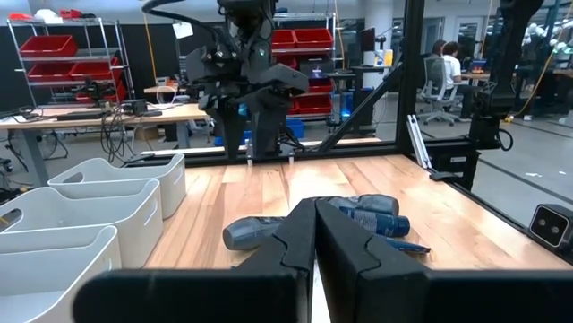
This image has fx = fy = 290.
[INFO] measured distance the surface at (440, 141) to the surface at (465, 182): 14 cm
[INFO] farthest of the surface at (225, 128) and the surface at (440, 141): The surface at (440, 141)
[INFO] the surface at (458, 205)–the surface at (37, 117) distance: 261 cm
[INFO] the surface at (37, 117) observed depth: 203 cm
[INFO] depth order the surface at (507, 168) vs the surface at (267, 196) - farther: The surface at (507, 168)
